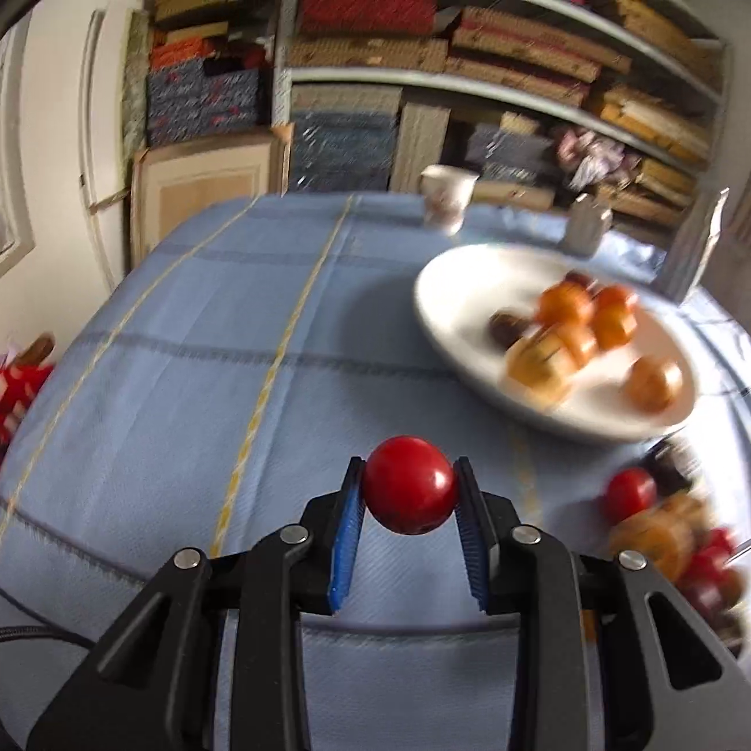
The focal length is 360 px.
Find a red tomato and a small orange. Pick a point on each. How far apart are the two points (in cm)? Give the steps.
Red tomato: at (408, 480), depth: about 10.3 cm
Small orange: at (562, 303), depth: about 26.2 cm
Difference in the image plane: about 15.4 cm
Depth difference = 26.2 - 10.3 = 15.9 cm
Straight-line distance = sqrt(difference in the image plane^2 + depth difference^2) = sqrt(15.4^2 + 15.9^2) = 22.1 cm
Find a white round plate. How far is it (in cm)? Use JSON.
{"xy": [469, 282], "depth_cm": 31.7}
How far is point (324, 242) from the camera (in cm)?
39.2
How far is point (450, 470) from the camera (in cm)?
11.1
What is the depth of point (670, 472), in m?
0.18
